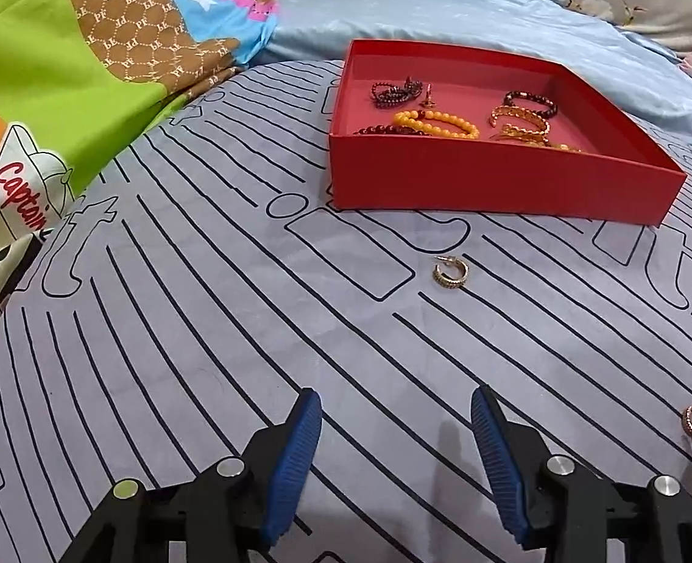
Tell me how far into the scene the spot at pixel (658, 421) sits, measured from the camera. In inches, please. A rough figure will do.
5
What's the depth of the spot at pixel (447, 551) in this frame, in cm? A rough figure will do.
10
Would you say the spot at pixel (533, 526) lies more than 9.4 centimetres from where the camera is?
no
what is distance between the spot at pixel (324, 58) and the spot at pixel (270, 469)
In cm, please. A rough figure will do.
54
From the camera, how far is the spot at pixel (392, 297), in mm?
179
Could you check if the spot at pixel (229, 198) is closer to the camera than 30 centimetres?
yes
